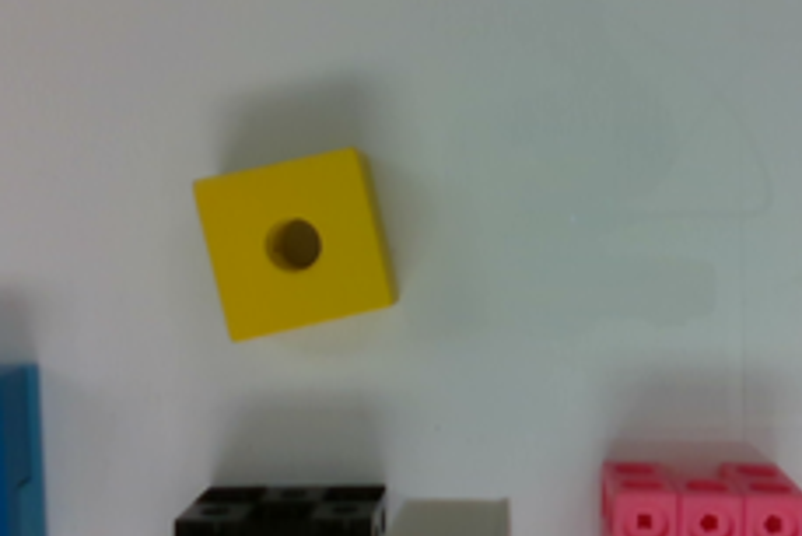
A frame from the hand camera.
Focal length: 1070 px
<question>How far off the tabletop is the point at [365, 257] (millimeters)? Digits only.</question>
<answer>28</answer>
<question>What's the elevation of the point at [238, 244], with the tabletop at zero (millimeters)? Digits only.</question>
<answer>29</answer>
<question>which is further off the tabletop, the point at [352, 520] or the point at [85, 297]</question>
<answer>point at [352, 520]</answer>
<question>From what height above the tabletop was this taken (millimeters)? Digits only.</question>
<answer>356</answer>
